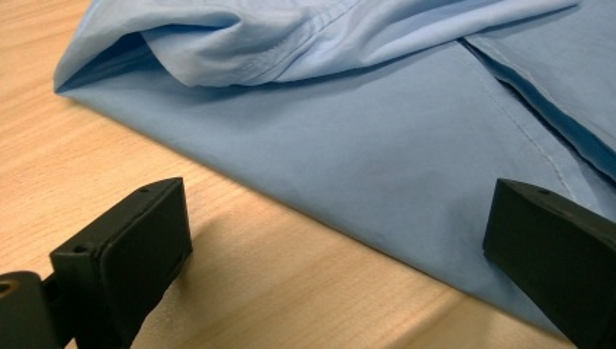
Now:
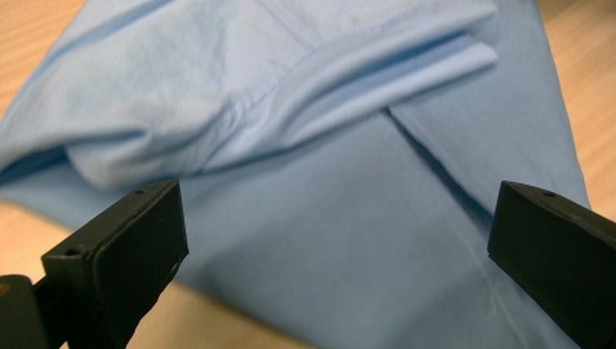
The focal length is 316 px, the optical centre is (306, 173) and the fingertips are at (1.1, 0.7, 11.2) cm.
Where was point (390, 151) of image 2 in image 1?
[469, 79]
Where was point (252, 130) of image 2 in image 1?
[329, 44]
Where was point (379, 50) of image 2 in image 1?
out of view
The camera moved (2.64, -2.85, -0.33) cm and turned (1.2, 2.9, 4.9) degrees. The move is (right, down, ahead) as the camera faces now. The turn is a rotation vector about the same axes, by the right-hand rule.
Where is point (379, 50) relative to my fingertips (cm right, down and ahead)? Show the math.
Same point in image 1: out of view, so can't triangulate
Depth ≈ 15.5 cm
Right of the camera = (x - centre x) · depth / focal length = (379 - 306) · 15.5 / 316 = 3.6 cm
Down from the camera = (y - centre y) · depth / focal length = (50 - 173) · 15.5 / 316 = -6.0 cm
Offset = (right, down, depth) - fingertips = (3.6, -6.0, 15.5) - (1.1, 0.7, 11.2) = (2.5, -6.7, 4.3) cm
Is that point where the fingertips would close? no
